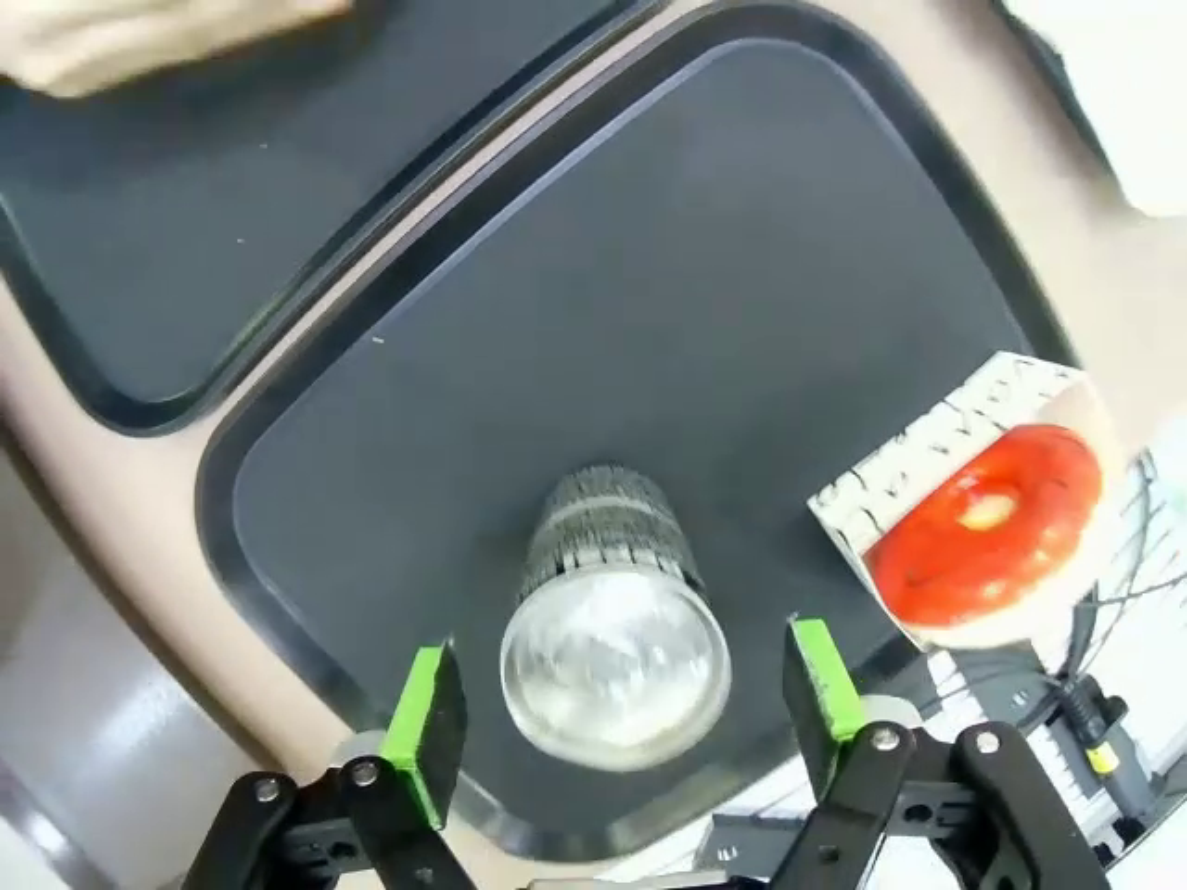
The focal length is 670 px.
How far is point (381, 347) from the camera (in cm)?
24.0
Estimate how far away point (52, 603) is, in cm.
26.8
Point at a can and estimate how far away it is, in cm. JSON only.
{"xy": [614, 633], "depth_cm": 14.2}
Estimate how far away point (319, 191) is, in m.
0.23
